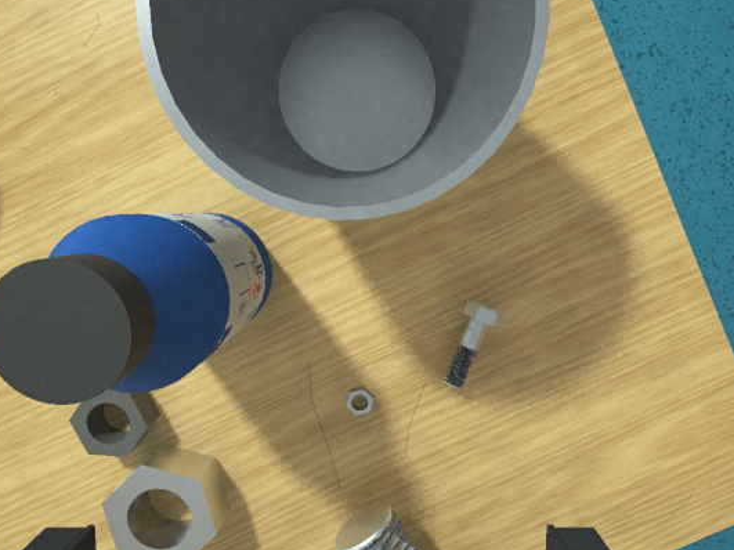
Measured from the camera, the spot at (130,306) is 11.8 cm away.
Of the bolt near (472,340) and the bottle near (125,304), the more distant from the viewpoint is the bolt.
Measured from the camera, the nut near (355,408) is 22.7 cm away.
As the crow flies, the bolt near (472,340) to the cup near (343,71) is 11.0 cm.
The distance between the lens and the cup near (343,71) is 21.2 cm.
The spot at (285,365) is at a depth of 22.9 cm.
